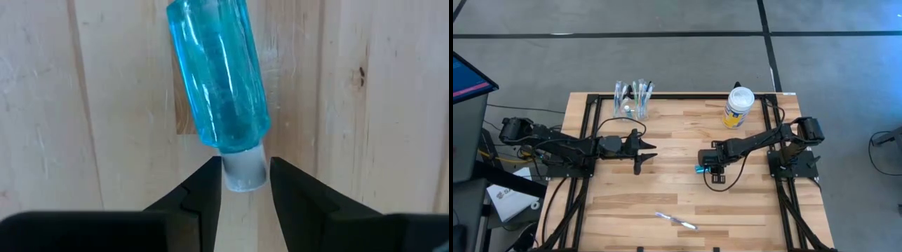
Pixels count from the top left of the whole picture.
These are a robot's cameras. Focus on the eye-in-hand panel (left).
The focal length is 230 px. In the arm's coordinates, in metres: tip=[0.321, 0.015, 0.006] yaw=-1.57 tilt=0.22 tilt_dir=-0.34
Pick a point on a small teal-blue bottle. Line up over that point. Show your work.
Small teal-blue bottle: pixel (218, 77)
Where the gripper would land: (246, 165)
Error right in the image ≈ -0.014 m
Error up in the image ≈ 0.040 m
Image right, in the arm's axes = (cos(yaw), sin(yaw)) = (cos(-1.57), sin(-1.57)) = (0.001, -1.000)
Image up, in the arm's axes = (-sin(yaw), cos(yaw)) = (1.000, 0.001)
Move = error right · image right + error up · image up = -0.014 · (0.001, -1.000) + 0.040 · (1.000, 0.001) = (0.040, 0.014) m
Target = tip + move = (0.321, 0.015) + (0.040, 0.014) = (0.361, 0.029) m
Distance to move = √(0.040² + 0.014²) = 0.042 m
Lined up before the move (within 0.02 m)? 0.042 ≥ 0.02, so no
